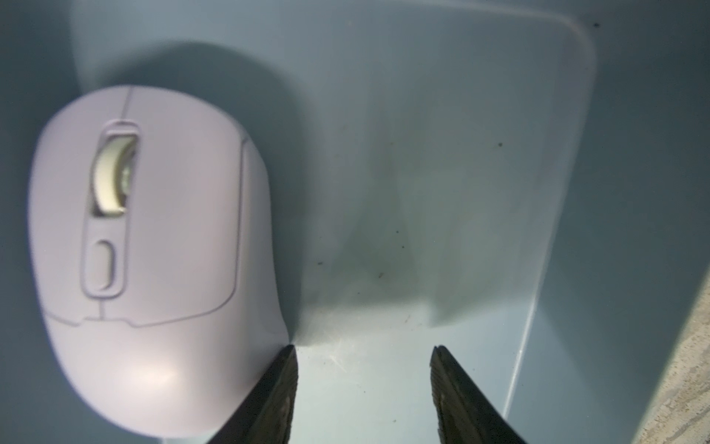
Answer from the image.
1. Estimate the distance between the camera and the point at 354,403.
roughly 120mm
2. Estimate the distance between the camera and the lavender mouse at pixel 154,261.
roughly 59mm
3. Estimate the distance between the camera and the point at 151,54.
roughly 75mm
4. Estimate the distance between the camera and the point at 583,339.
roughly 102mm
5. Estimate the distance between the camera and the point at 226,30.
roughly 76mm
